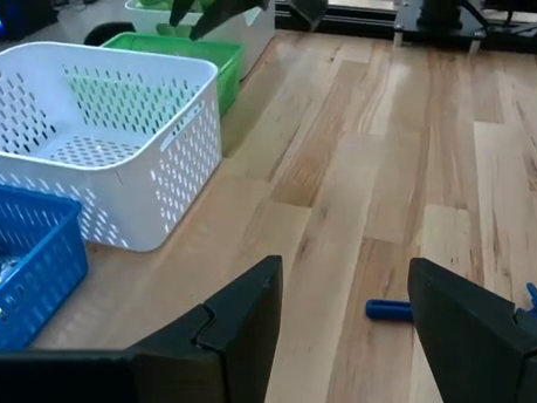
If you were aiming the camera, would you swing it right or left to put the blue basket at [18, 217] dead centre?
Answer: left
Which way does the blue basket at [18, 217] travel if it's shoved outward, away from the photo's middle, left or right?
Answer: left
